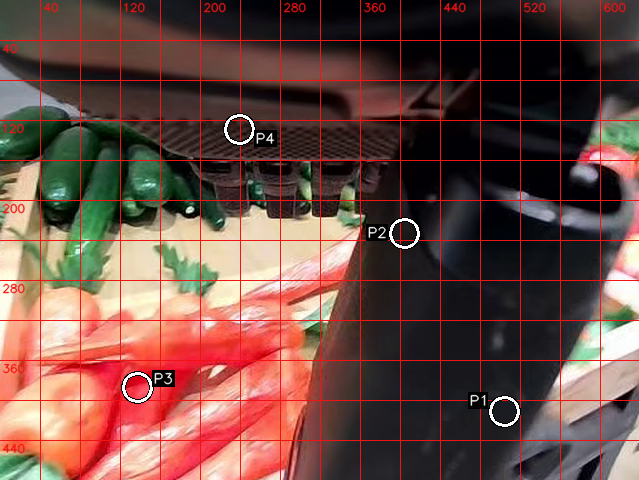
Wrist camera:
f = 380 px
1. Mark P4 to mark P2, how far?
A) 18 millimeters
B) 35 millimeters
B
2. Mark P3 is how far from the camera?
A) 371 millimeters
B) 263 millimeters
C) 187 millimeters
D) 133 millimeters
C
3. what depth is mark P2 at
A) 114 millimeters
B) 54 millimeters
B
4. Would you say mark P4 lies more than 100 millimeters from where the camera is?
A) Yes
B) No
B
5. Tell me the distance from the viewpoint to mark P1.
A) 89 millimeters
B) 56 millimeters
B
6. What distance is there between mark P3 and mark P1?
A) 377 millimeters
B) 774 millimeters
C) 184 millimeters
C
